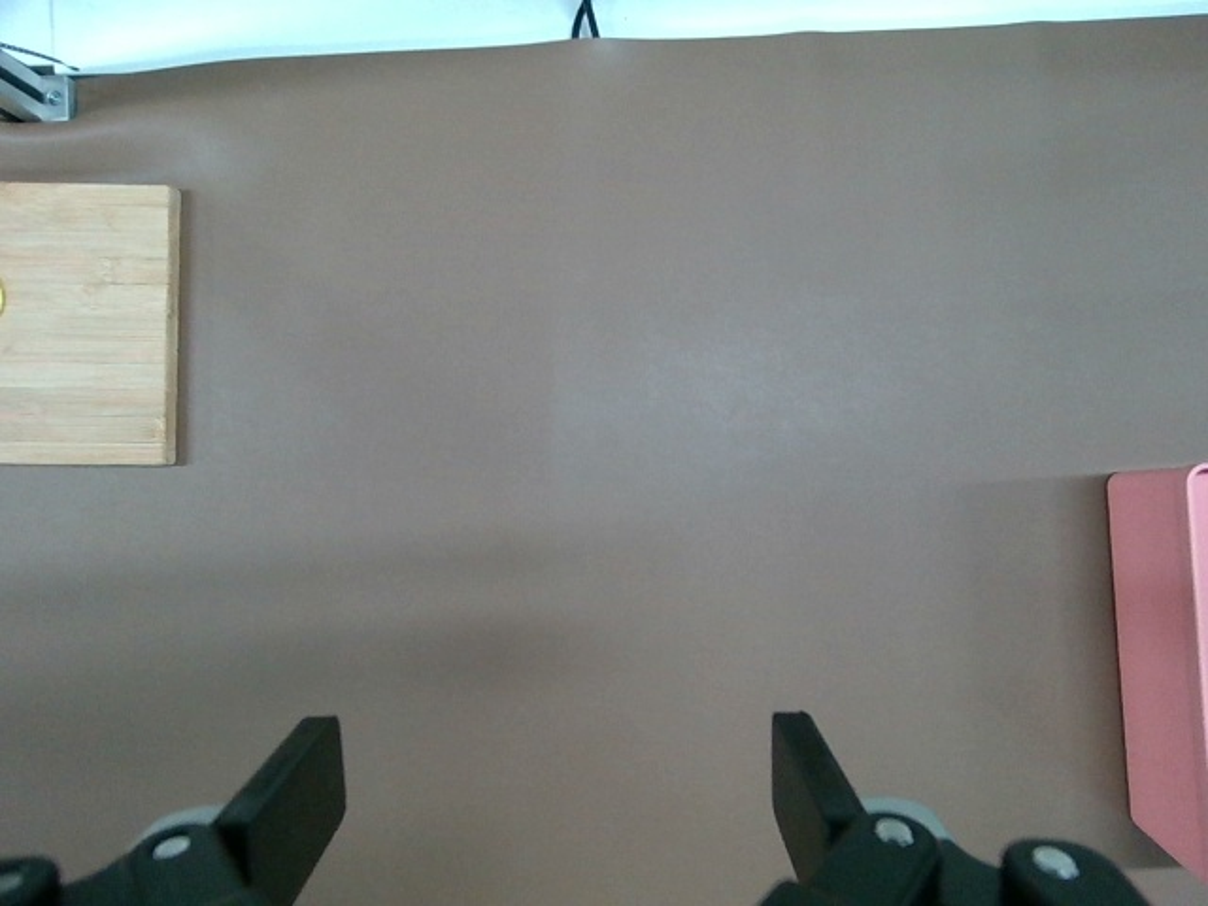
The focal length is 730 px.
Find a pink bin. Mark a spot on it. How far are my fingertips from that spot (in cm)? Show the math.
Where the fingertips would meet: at (560, 722), depth ~ 16.4 cm
Pink bin: at (1156, 508), depth ~ 55.8 cm
Ahead = object depth - fingertip depth = 55.8 - 16.4 = 39.4 cm
Right of the fingertips ~ 43.3 cm
Down from the fingertips ~ -1.9 cm
Straight-line distance = sqrt(ahead**2 + right**2 + down**2) = sqrt(39.4**2 + 43.3**2 + (-1.9)**2) = 58.6 cm
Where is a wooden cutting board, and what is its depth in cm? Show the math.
Position in the image: (89, 255)
Opposite edges: (89, 185), (89, 463)
Size in pixels = 463 - 185 = 278 px
Actual size ~ 23.8 cm
Distance = focal length * actual size / size in pixels = 730 * 23.8 / 278 = 62.5 cm
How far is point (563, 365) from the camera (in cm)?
63.0
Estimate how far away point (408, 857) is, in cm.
62.6
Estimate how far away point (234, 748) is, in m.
0.63
